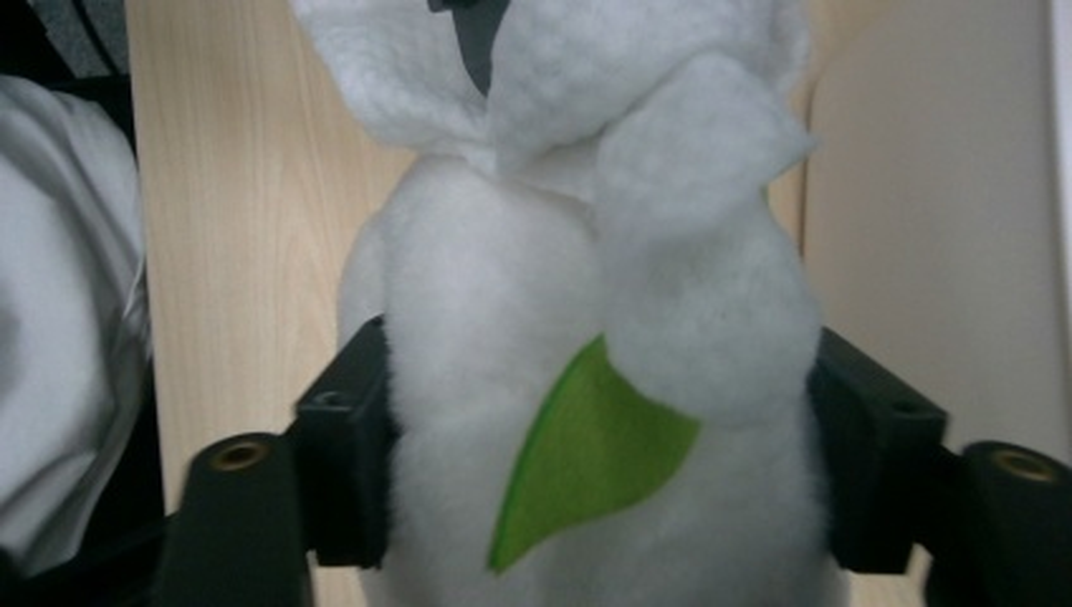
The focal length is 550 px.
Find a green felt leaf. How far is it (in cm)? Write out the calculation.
Position in the image: (587, 443)
Edges: (490, 566), (642, 396)
Span in the image = √((642 − 490)² + (566 − 396)²) = 228 px
Actual span ≈ 2.8 cm
Depth = focal length × actual span ÷ span in the image = 550 × 2.8 ÷ 228 = 6.8 cm
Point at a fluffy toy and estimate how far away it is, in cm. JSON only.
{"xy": [506, 292], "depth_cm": 7.4}
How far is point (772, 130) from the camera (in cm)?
6.4
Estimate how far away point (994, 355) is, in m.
0.177
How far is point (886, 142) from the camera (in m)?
0.242
